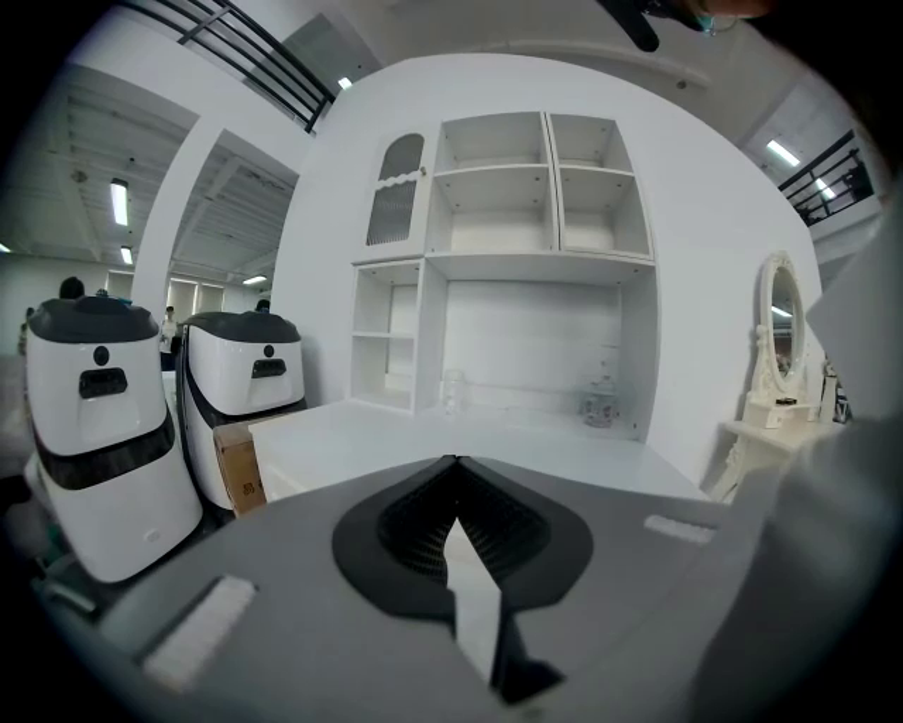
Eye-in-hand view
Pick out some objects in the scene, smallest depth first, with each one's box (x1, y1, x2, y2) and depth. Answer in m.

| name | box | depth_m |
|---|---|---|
| clear glass jar | [581, 383, 617, 428] | 0.553 |
| clear glass bottle | [442, 370, 466, 417] | 0.672 |
| white shelf cabinet | [350, 112, 657, 439] | 0.714 |

